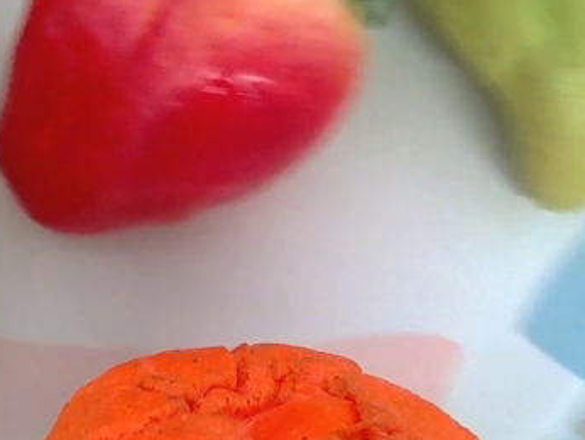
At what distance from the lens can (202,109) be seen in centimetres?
11.0

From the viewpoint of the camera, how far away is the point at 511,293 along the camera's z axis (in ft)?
0.530

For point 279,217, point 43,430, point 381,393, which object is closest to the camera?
point 381,393

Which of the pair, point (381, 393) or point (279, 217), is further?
point (279, 217)

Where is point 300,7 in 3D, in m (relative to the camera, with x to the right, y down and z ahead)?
(0.001, -0.034, 0.111)

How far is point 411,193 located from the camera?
16.2cm

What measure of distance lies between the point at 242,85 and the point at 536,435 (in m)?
0.105

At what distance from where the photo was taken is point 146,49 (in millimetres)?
108

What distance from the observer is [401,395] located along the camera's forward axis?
0.086m

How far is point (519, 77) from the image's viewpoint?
143mm

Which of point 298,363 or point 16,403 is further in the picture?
point 16,403

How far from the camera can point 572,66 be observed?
5.33 inches

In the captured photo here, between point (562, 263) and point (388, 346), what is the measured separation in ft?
0.162

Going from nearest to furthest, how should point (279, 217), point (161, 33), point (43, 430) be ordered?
point (161, 33)
point (43, 430)
point (279, 217)

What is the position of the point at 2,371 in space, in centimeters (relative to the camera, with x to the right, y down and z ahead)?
(-6.1, 3.2, 13.4)

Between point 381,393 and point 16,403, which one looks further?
point 16,403

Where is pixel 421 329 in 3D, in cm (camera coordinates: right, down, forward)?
(3.0, 2.5, 15.5)

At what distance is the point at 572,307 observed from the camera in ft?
0.537

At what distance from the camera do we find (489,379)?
15.5 cm

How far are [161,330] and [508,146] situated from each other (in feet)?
0.314

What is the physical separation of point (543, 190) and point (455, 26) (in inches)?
1.64

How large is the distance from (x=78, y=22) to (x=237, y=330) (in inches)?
2.80

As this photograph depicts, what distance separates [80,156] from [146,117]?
16 millimetres
